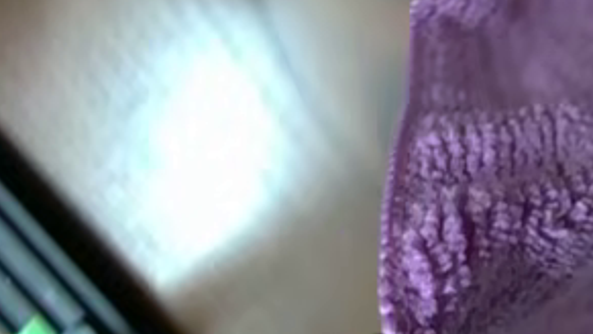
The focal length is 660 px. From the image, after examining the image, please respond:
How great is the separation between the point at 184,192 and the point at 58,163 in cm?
6.7

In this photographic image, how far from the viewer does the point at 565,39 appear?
0.784ft

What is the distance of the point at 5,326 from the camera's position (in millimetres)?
353

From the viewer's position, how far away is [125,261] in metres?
0.344

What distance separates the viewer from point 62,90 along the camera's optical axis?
0.336m

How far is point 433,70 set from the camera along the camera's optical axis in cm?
25.4

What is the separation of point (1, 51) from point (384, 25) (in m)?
0.189

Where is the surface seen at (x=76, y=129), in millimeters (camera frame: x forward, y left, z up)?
(337, 103, 18)

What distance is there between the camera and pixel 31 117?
34.4 cm

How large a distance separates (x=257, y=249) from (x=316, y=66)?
9.1 cm

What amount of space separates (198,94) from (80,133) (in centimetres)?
6.5

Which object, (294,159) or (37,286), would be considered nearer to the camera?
(294,159)

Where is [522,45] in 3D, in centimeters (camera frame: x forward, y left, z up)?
(24.3, -8.7, 4.7)

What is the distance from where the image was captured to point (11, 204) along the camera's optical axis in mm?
339

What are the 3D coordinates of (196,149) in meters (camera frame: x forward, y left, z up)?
(0.319, 0.044, 0.008)

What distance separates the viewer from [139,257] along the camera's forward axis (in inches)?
13.41

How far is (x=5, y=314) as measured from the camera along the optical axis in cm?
35.2

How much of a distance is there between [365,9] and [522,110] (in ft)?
0.271

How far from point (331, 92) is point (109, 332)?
0.514ft

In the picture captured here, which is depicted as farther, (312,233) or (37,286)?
(37,286)
